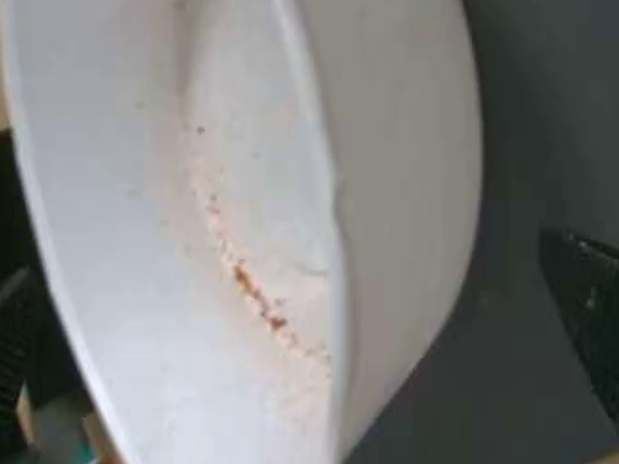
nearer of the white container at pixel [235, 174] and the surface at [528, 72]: the surface at [528, 72]
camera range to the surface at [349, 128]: 152 millimetres
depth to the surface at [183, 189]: 348 millimetres
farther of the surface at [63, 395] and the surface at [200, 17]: the surface at [63, 395]
